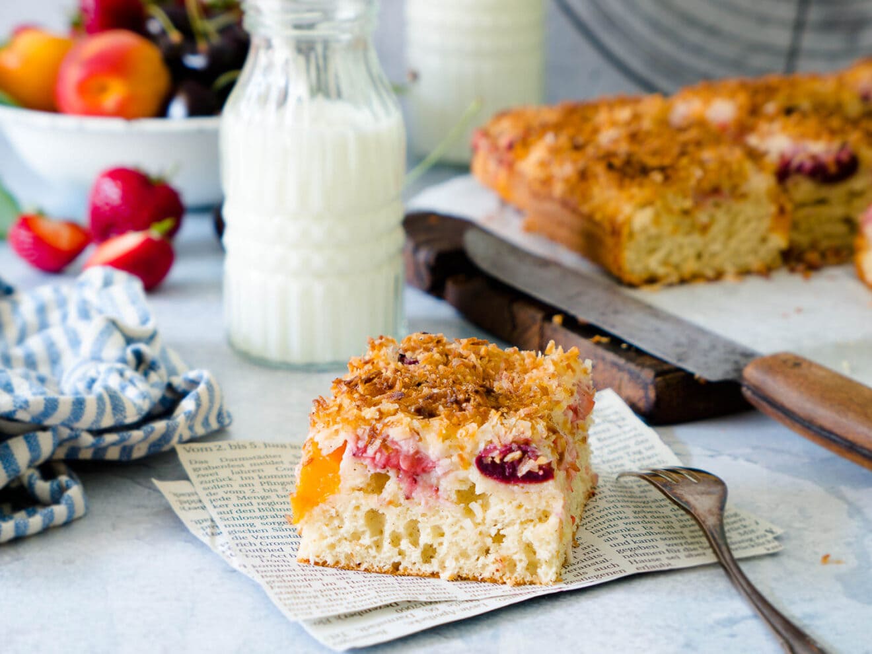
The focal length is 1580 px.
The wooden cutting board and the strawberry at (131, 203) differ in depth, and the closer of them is the wooden cutting board.
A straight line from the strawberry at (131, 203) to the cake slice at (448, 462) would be 257 mm long.
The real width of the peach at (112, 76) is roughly 46 mm.
